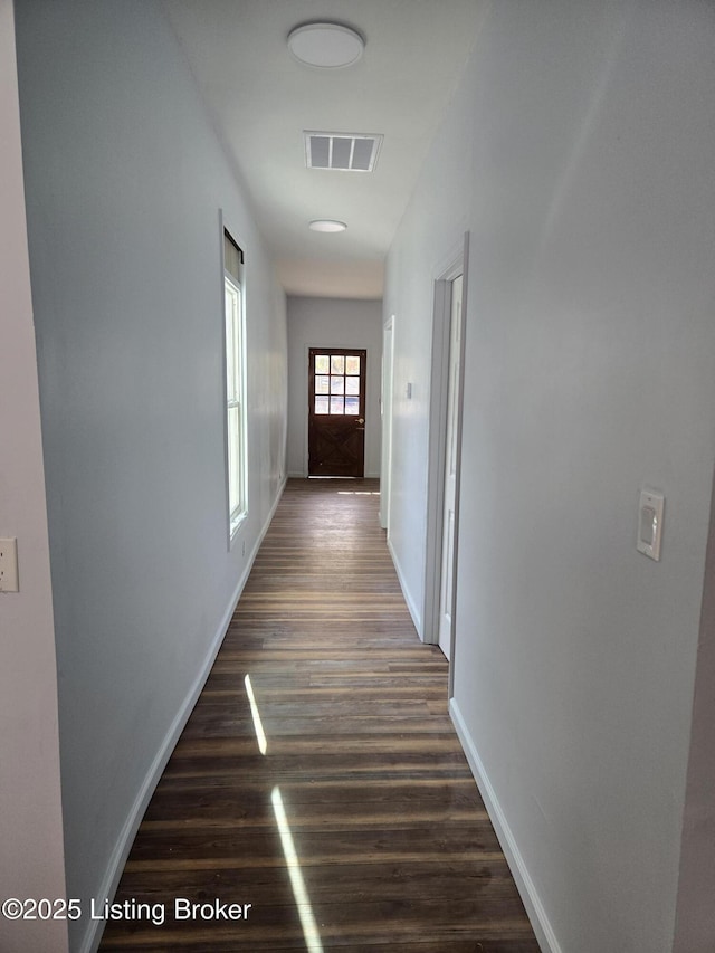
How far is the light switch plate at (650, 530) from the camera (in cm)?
104.0
